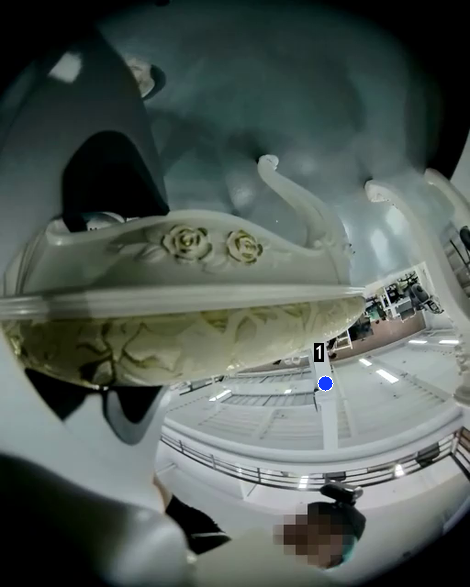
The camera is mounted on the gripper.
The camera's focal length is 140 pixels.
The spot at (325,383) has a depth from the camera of 1.53 meters.
